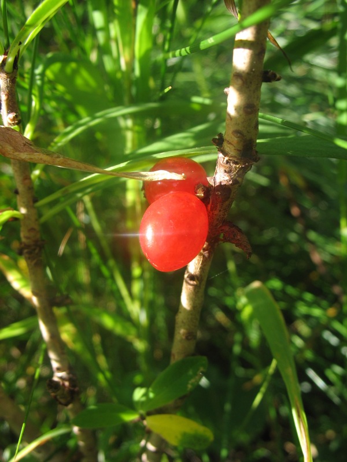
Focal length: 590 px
A gripper closing on the pair of red berries needs an opening of about 0.8 centimetres.
To fit around the yellowing leaf near 180,431, the fingers should spread 0.5 centimetres.
The estimated length of the pair of red berries is 1.4 centimetres.
Of the pair the yellowing leaf near 180,431 and the pair of red berries, the one farther out is the yellowing leaf.
